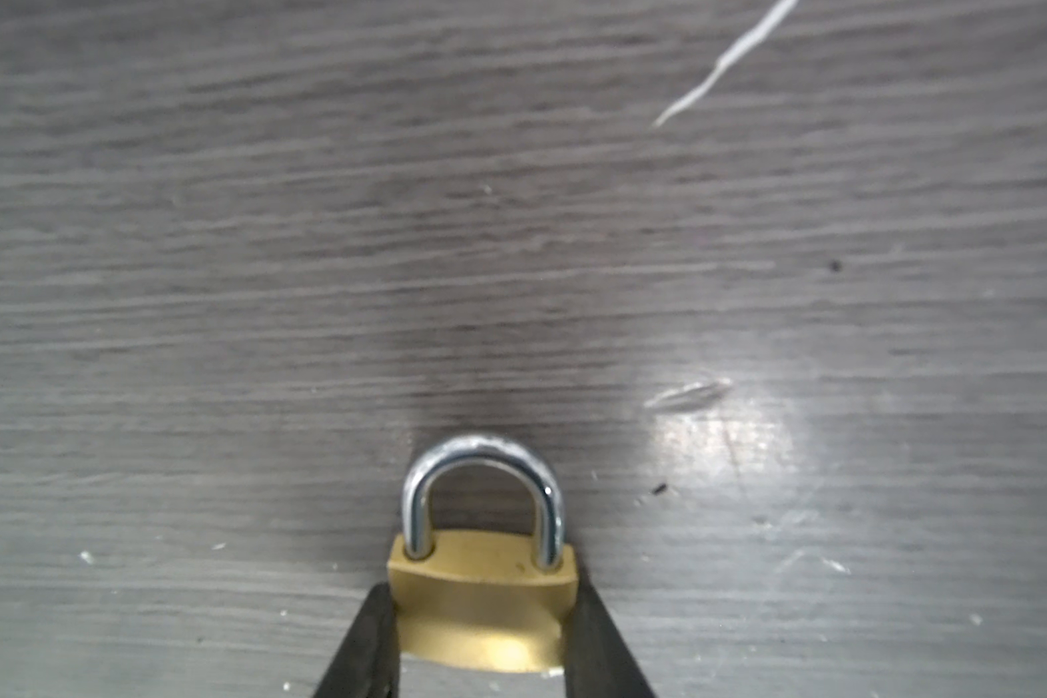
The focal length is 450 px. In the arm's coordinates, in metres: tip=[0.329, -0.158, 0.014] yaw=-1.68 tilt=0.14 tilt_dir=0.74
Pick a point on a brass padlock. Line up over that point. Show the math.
Brass padlock: at (481, 588)
Where the gripper would land: (474, 616)
Gap right in the picture ~ 0.002 m
Gap up in the picture ~ 0.015 m
Picture right, in the arm's axes = (cos(yaw), sin(yaw)) = (cos(-1.68), sin(-1.68)) = (-0.109, -0.994)
Picture up, in the arm's axes = (-sin(yaw), cos(yaw)) = (0.994, -0.109)
Move = gap right * picture right + gap up * picture up = 0.002 * (-0.109, -0.994) + 0.015 * (0.994, -0.109) = (0.015, -0.004) m
Goal = tip + move = (0.329, -0.158) + (0.015, -0.004) = (0.344, -0.162) m
Length of the move = sqrt(0.015**2 + (-0.004)**2) = 0.016 m
Lined up before the move (within 0.02 m)? 0.016 < 0.02, so yes
